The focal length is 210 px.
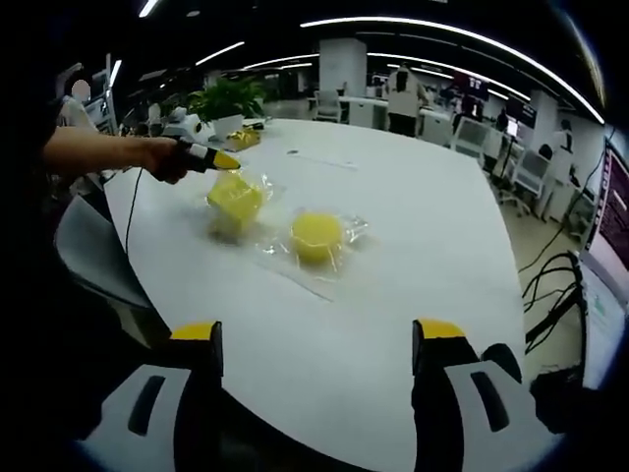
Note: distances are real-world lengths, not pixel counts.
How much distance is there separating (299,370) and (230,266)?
18.8cm

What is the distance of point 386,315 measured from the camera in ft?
0.780

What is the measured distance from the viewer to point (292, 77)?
4547 mm

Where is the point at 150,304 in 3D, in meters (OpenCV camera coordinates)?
(-0.262, 0.113, 0.236)

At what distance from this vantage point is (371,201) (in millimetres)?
439

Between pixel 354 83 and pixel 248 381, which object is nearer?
pixel 248 381

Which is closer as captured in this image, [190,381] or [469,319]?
[190,381]

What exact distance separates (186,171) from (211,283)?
22.8 centimetres

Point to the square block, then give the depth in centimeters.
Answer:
(234, 200), 33.3 centimeters

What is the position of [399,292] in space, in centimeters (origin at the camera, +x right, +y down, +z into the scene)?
(11.4, 8.3, 26.2)

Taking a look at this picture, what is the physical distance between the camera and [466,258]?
302 millimetres

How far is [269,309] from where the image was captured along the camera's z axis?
0.817 ft

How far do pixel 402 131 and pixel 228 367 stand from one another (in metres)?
2.902

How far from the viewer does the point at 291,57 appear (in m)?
4.166

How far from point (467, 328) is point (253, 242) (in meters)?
0.361

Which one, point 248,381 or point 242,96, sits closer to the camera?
point 248,381

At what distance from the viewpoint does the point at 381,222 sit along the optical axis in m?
0.381

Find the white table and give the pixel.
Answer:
[413,256]

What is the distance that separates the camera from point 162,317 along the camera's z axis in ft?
0.731
